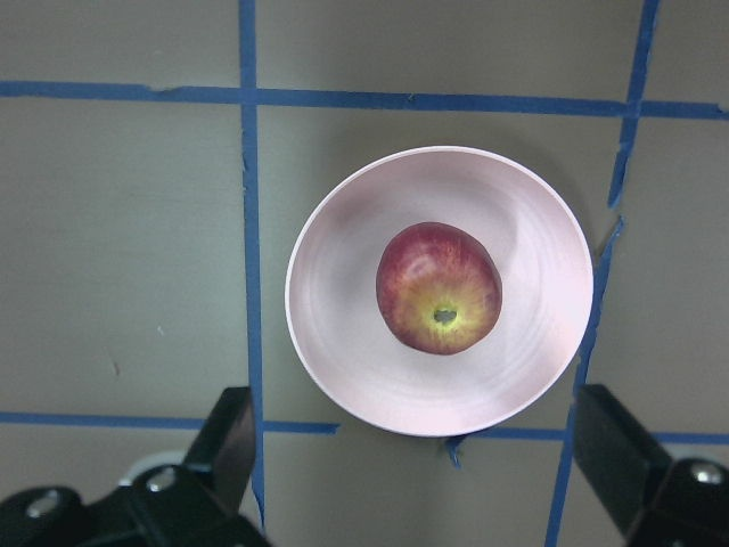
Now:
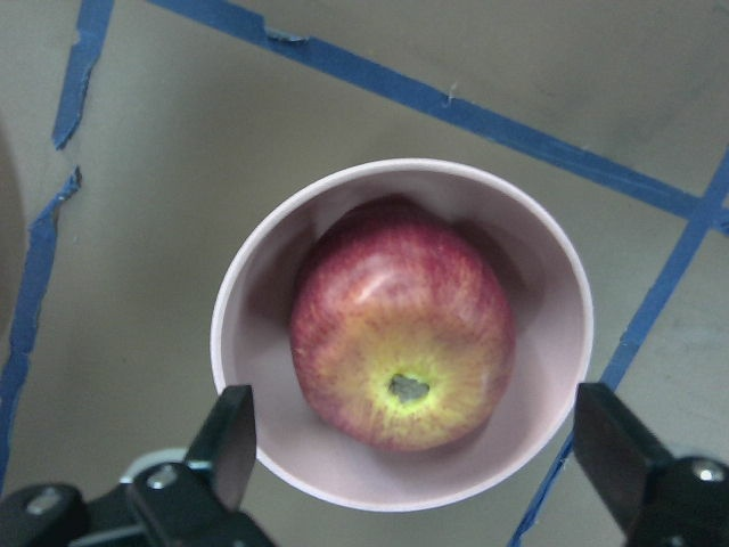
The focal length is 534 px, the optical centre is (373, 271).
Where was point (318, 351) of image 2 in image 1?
moved
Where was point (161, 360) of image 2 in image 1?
[671, 310]
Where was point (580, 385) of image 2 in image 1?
on the gripper
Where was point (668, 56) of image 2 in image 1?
out of view
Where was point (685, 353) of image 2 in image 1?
out of view
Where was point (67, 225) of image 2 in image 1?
[616, 248]
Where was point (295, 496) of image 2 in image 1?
out of view
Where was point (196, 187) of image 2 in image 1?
[687, 206]
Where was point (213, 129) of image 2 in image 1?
[694, 171]
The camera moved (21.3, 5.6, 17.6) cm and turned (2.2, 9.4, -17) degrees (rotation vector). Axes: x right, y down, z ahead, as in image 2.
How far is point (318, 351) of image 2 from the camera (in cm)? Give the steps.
Same point in image 1: it moved, so can't triangulate
Estimated depth: about 15.0 cm
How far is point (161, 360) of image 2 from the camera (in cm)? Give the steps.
Same point in image 1: (671, 310)
Lens distortion: small
Corrected for the turn = (671, 310) rotated by (-2.2, -9.4, 17) degrees = (542, 395)
Shift in x = 542 - 161 = 381 px
Pixels from centre = 542 - 373 = 169 px
Depth = (focal length * move right - pixels from centre * move ahead) / shift = (534 * 21.3 - 169 * 17.6) / 381 = (11374.2 - 2974.4) / 381 = 8399.8 / 381 = 22.0 cm
